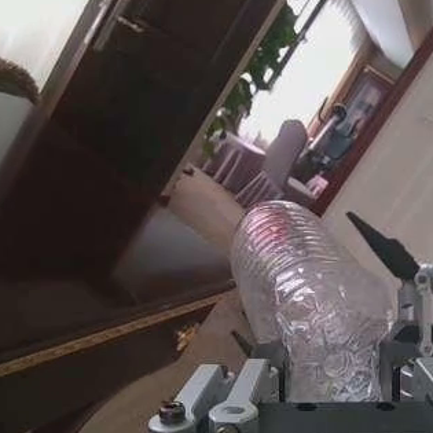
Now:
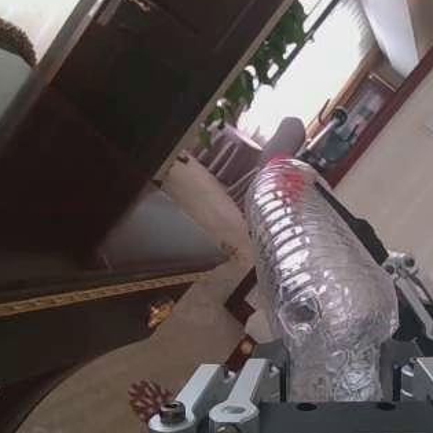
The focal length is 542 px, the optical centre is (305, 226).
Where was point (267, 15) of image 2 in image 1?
[258, 24]
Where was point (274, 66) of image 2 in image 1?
[269, 71]
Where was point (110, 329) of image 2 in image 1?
[141, 358]
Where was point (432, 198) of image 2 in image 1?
out of view
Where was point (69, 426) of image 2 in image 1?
out of view
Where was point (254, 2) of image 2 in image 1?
[245, 11]
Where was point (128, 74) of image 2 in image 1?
[128, 95]
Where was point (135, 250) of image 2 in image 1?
[158, 282]
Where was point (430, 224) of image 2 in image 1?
out of view
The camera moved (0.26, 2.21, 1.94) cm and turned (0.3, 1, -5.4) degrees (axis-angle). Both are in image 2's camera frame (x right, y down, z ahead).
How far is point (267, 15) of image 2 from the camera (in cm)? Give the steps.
Same point in image 1: (258, 24)
Lens distortion: small
With the camera's turn undone = (258, 24) rotated by (-0.3, -1, 5.4) degrees = (268, 23)
Shift in y = 23 - 15 = 8 px, too small to triangulate
Depth ~ 260.8 cm
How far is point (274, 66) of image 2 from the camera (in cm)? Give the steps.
Same point in image 1: (269, 71)
Lens distortion: small
With the camera's turn undone = (269, 71) rotated by (-0.3, -1, 5.4) degrees = (274, 71)
Shift in y = 71 - 66 = 5 px, too small to triangulate
Depth ~ 353.3 cm
